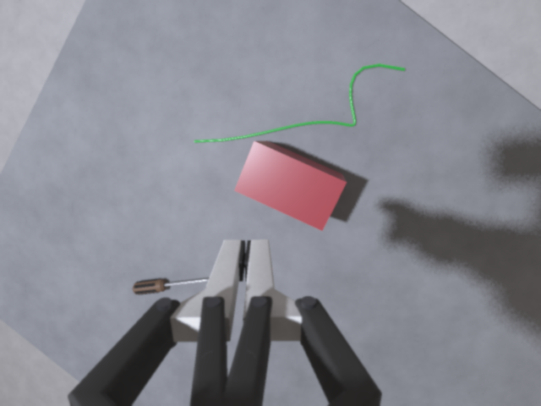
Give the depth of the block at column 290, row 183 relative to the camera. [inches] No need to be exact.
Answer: Roughly 12 in from the viewpoint.
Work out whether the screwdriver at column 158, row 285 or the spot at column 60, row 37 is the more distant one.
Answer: the spot at column 60, row 37
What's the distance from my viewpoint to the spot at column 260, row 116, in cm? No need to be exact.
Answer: About 37 cm from the camera.
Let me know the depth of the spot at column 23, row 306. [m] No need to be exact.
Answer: The spot at column 23, row 306 sits about 0.49 m away.
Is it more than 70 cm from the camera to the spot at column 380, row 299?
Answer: No.
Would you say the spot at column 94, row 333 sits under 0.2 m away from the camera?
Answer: No.
